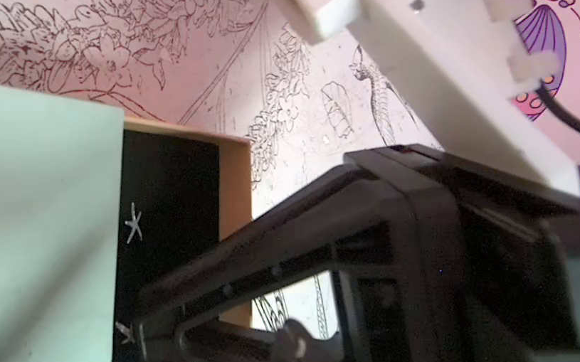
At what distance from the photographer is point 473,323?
128 mm

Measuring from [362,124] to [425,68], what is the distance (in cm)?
24.5

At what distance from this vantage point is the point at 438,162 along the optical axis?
0.16 m

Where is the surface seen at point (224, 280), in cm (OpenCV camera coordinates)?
(-1.9, 2.5, 13.8)

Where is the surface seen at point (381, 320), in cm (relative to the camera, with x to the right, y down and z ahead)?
(1.9, 3.0, 13.9)

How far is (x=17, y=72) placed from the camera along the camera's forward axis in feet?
0.42

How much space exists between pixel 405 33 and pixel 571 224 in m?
0.05

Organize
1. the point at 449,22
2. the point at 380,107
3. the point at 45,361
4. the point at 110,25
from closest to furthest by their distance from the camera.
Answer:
the point at 45,361, the point at 449,22, the point at 110,25, the point at 380,107

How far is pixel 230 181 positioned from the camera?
18.3 cm

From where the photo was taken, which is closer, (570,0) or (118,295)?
(118,295)

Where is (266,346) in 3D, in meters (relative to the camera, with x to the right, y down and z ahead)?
(-0.009, 0.044, 0.155)

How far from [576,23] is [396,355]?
24.57 inches

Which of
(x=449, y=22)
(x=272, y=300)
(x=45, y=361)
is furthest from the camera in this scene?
(x=272, y=300)

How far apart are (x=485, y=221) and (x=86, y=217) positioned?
0.300 ft

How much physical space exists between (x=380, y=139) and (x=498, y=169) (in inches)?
10.51

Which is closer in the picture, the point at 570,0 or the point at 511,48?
the point at 511,48

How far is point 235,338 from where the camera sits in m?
0.15

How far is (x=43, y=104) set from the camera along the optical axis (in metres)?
0.10

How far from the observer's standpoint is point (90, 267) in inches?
4.55

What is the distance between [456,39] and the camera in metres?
0.14

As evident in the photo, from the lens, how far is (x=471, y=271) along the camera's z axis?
0.13m

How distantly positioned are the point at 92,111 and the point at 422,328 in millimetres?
89
